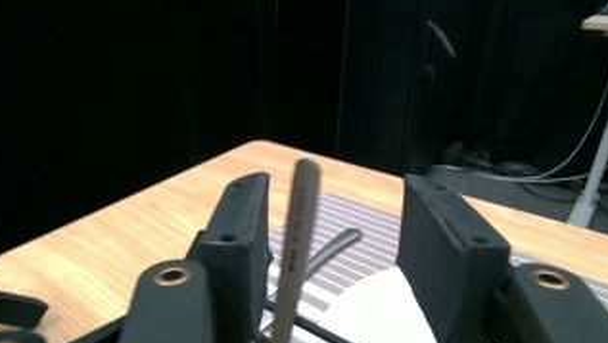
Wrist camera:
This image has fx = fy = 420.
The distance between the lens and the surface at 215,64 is 1.483 meters.
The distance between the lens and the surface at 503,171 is 1.924 meters.
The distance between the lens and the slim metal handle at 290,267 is 0.132 meters.
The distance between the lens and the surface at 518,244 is 0.419 meters.
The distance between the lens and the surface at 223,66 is 1.505 meters.
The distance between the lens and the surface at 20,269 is 0.403 meters.
